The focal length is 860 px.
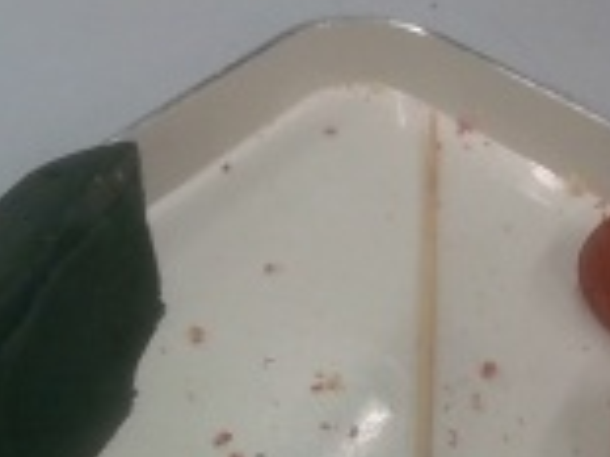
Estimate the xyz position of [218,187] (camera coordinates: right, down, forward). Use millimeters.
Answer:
(-19, -10, 199)

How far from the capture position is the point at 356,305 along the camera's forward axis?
0.178 metres

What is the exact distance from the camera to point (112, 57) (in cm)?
23.6

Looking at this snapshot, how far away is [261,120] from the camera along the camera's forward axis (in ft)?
0.698

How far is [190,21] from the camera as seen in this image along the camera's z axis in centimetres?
24.8

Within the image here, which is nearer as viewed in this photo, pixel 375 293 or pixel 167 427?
pixel 167 427

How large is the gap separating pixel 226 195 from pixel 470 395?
0.235ft

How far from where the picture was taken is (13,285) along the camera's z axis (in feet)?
0.223

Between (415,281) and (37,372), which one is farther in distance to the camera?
(415,281)

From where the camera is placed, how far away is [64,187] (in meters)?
0.081

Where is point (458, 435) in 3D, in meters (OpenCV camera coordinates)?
(0.028, 0.038, 0.159)

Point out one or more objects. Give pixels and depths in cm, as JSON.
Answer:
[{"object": "skewer", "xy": [427, 352], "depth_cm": 17.1}, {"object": "tray floor", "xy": [305, 254], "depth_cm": 18.7}]

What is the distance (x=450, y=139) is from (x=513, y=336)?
2.36 inches

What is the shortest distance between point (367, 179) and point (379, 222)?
0.014 m

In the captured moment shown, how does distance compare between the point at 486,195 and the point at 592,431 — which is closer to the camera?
the point at 592,431

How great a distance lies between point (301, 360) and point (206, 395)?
1.9 centimetres

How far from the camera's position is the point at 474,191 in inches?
7.95

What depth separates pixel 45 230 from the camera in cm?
7.5
